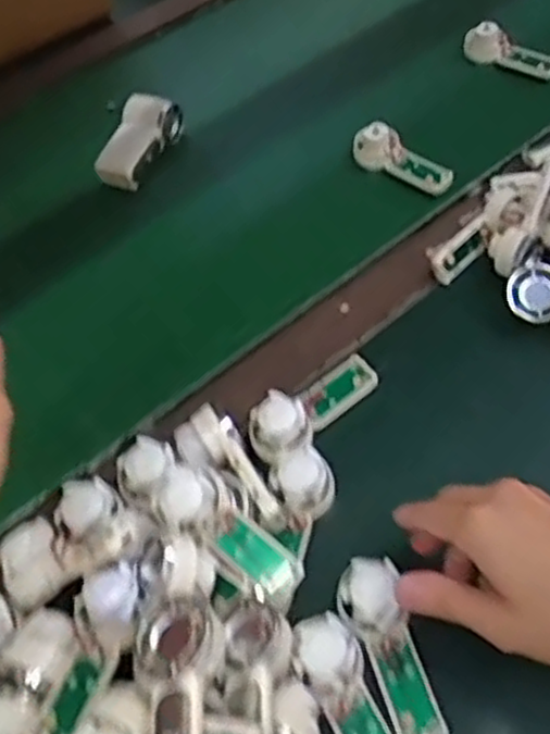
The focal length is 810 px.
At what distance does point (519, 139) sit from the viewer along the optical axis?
0.776 m

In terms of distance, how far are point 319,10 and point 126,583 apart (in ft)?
2.508

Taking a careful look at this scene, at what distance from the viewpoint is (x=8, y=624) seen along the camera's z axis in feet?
1.550

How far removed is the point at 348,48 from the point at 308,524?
53.0 cm

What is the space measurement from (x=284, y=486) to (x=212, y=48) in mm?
624

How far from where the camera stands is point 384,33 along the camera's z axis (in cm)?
78.3

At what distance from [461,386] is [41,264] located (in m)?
0.398

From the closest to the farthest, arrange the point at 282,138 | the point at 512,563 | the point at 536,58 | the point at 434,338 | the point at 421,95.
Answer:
the point at 512,563
the point at 434,338
the point at 536,58
the point at 421,95
the point at 282,138

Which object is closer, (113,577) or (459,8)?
(113,577)

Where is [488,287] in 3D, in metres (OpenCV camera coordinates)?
(0.157, -0.058, 0.589)

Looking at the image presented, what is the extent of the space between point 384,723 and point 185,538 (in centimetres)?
13.8

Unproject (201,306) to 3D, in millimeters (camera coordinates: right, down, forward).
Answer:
(-65, -55, 729)

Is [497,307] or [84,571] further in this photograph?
[497,307]

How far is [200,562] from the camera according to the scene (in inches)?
18.06

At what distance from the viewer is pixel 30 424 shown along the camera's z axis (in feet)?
2.492

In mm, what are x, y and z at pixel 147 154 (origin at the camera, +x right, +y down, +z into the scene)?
(-113, -187, 707)

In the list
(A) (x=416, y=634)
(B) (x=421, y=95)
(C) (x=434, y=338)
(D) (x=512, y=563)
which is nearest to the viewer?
(D) (x=512, y=563)

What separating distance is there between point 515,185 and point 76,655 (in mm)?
441

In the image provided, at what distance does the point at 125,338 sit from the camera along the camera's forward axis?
0.749 metres

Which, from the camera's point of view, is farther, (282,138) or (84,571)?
(282,138)

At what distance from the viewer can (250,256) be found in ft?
2.332

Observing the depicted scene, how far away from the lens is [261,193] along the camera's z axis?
0.963 meters

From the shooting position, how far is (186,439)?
20.38 inches
